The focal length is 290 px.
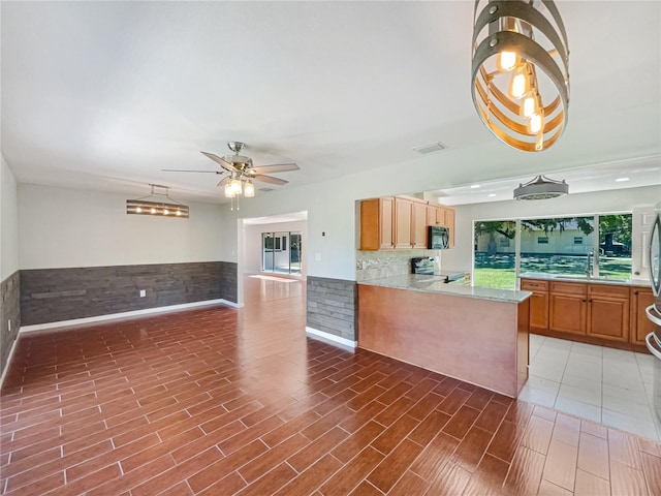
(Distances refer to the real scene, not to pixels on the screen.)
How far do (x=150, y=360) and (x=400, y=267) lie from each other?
3.95 metres

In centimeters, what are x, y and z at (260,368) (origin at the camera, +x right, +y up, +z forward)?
(-82, -142, 342)

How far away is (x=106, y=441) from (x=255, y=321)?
331 cm

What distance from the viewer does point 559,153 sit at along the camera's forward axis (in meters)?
2.48

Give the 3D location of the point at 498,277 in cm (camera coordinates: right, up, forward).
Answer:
(383, -67, 663)

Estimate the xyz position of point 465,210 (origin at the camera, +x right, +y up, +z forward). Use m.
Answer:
(3.22, 0.90, 6.93)

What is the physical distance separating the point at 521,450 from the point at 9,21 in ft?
12.6

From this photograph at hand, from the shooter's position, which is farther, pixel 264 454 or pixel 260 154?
pixel 260 154

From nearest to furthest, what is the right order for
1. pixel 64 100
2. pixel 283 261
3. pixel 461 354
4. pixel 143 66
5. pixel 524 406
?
pixel 143 66 → pixel 64 100 → pixel 524 406 → pixel 461 354 → pixel 283 261

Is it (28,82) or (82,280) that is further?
(82,280)

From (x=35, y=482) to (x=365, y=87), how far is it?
3.21 metres

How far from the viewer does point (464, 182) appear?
3016mm

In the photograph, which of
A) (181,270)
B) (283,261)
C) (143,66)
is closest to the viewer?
(143,66)

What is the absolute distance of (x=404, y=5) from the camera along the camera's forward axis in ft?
4.06

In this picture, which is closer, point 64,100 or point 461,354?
point 64,100

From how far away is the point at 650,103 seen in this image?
2072 millimetres

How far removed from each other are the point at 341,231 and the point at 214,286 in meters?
4.28

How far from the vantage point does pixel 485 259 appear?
6891 millimetres

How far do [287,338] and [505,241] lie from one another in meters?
5.15

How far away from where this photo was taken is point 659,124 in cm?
211

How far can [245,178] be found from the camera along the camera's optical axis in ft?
9.70

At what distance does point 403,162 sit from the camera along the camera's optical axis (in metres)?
3.52

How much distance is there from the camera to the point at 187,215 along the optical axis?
5.79 meters
